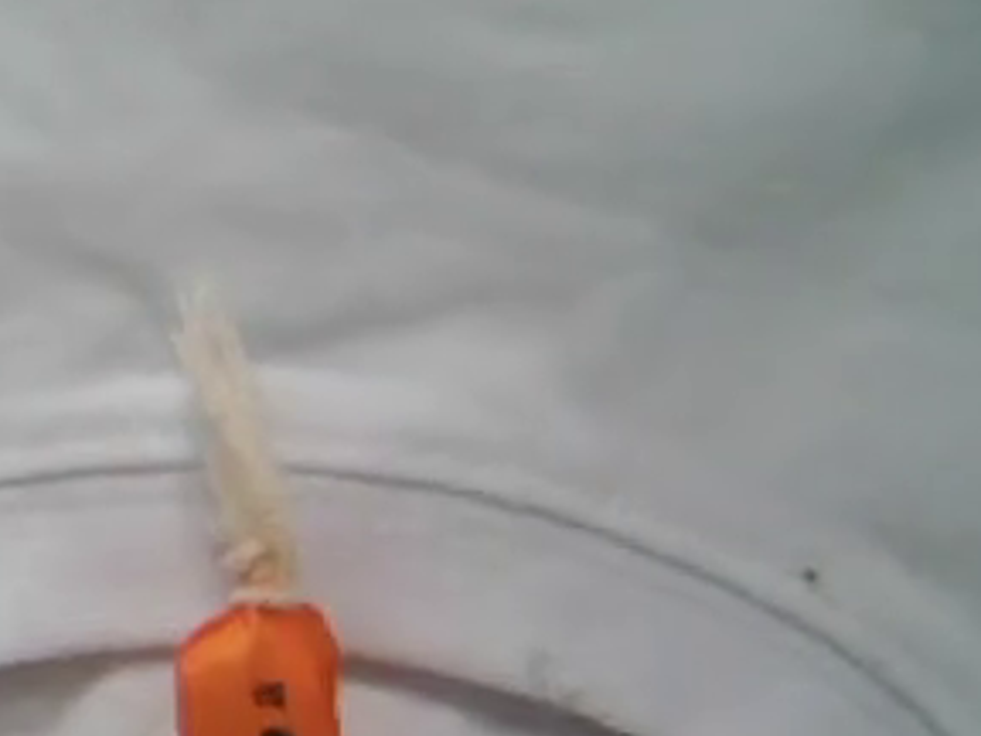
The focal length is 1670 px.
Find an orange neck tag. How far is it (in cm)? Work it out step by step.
Position in the image: (257, 666)
Edges: (190, 643), (328, 626)
Apparent size = √((328 - 190)² + (643 - 626)²) = 139 px
Real size ≈ 1.3 cm
Depth = focal length · real size / apparent size = 1670 · 1.3 / 139 = 15.6 cm
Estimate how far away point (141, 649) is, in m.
0.171
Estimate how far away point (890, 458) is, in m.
0.161
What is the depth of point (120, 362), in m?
0.164
